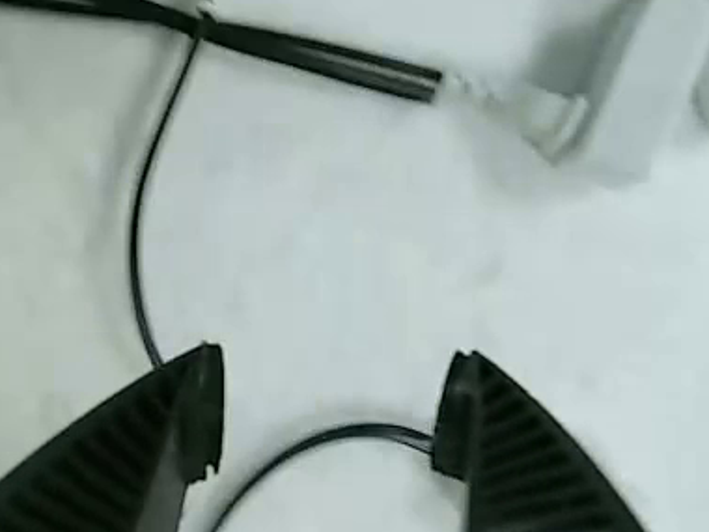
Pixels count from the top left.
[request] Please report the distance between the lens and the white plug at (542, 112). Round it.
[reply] That's 23 centimeters.
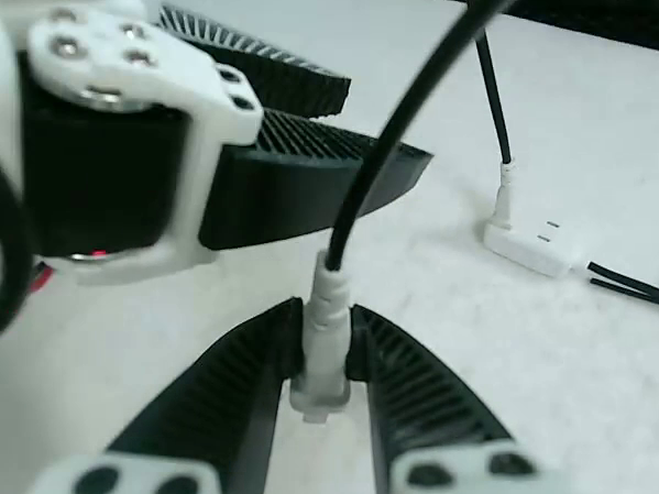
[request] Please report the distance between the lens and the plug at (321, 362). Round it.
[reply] That's 12 centimeters.
